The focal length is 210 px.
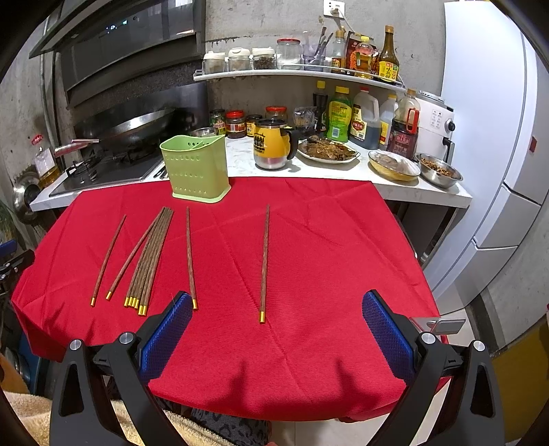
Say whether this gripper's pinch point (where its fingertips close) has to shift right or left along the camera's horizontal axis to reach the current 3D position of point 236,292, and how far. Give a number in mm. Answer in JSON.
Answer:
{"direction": "left", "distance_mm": 59}

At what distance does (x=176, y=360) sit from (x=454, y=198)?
894 millimetres

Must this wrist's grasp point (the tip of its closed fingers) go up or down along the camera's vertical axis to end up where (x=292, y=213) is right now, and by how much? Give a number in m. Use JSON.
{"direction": "up", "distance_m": 0.078}

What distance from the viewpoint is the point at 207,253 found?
1.134 feet

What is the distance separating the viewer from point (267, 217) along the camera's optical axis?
1.341 ft

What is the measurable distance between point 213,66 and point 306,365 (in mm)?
901

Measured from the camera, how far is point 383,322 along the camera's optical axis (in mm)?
83

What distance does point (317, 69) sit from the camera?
1.906 ft

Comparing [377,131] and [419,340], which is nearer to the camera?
[419,340]

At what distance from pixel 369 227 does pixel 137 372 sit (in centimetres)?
42.3

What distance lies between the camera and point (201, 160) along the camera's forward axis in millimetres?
383

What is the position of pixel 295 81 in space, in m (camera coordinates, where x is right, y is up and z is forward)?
(0.074, 0.623, 0.695)

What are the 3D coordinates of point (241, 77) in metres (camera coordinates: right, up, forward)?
(-0.149, 0.649, 0.688)

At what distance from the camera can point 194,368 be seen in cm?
20.5

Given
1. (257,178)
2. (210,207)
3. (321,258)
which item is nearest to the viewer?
(321,258)

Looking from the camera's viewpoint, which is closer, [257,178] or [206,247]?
[206,247]

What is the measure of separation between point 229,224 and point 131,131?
1.727 feet

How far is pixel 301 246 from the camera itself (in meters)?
0.359

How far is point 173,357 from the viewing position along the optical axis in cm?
21.2

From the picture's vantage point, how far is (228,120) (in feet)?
2.502

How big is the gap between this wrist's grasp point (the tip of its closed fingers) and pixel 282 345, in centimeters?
14.6

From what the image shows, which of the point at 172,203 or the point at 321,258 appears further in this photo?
the point at 172,203

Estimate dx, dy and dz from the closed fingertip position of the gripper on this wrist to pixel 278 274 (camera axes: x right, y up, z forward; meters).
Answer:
(0.000, -0.025, 0.187)

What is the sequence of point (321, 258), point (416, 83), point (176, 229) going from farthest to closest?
point (416, 83) → point (176, 229) → point (321, 258)

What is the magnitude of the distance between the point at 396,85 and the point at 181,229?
0.883 meters

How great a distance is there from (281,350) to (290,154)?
45.2cm

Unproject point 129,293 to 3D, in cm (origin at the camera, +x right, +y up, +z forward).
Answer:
(-23.4, -9.5, 26.8)
